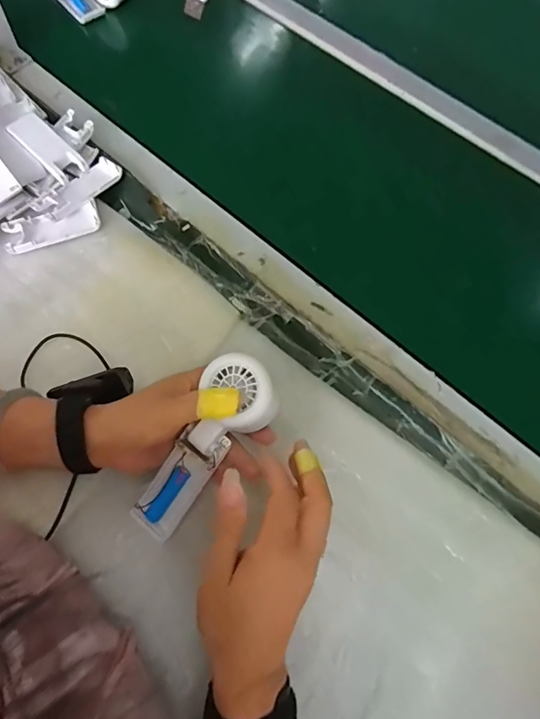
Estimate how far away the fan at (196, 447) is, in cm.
36.2
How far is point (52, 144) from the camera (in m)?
0.505
